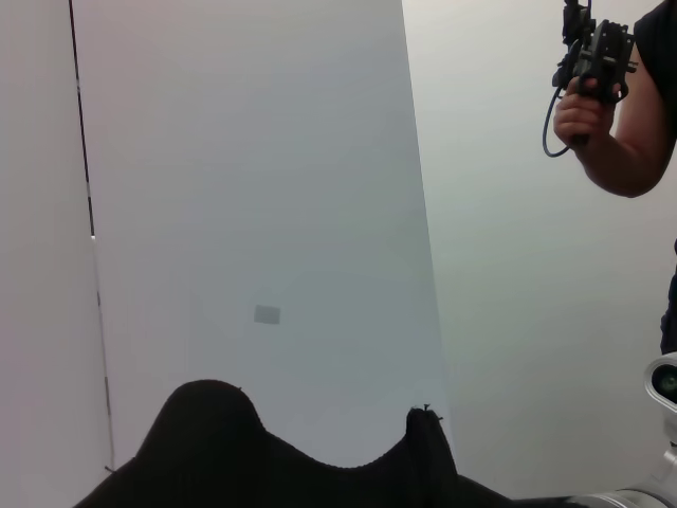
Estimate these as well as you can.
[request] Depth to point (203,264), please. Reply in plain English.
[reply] Roughly 78.7 cm.
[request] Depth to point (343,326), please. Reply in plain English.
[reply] Roughly 77.3 cm.
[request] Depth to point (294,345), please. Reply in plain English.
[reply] Roughly 77.5 cm.
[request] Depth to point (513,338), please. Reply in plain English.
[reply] Roughly 192.9 cm.
